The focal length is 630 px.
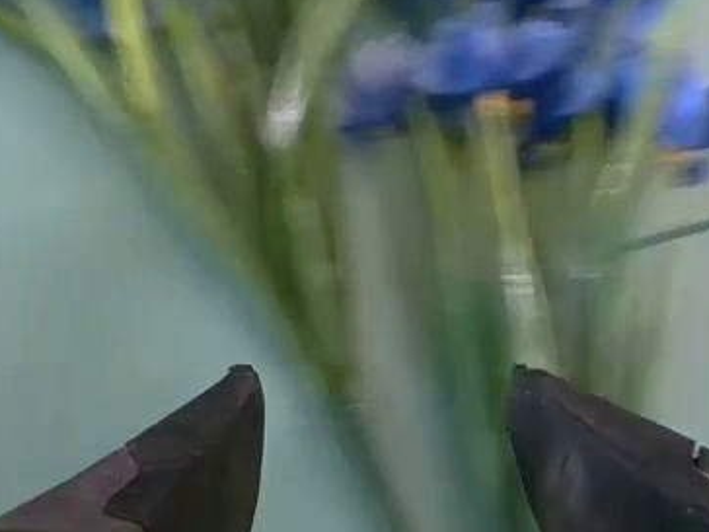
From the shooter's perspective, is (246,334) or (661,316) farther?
(661,316)

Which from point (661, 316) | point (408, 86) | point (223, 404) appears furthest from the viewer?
point (661, 316)

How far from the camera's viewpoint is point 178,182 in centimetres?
14.5

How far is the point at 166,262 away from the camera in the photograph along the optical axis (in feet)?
0.482

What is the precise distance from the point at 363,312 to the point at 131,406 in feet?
0.195

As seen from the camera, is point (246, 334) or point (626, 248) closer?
point (246, 334)

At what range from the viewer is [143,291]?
144 mm

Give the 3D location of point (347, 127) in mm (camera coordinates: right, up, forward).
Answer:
(-2, 35, 161)

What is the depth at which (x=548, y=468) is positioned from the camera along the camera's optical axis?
92mm

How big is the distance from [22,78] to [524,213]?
127 mm

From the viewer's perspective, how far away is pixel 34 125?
0.144 m

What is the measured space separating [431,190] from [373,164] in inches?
0.65

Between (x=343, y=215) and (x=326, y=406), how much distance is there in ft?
0.156

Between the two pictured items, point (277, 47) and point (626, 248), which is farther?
point (626, 248)

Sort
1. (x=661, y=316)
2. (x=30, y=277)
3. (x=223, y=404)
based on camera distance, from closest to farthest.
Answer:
1. (x=223, y=404)
2. (x=30, y=277)
3. (x=661, y=316)

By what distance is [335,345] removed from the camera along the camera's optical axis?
0.493 feet

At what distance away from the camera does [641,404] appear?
6.96 inches

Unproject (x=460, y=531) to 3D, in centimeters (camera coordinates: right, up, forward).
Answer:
(2.6, -6.6, 15.6)

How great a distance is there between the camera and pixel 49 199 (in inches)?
5.57

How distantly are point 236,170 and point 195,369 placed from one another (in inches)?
1.89

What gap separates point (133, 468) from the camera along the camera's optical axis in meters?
0.067

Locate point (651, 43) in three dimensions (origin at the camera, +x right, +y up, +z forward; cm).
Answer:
(8.1, 6.0, 17.5)

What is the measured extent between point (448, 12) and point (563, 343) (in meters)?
0.092
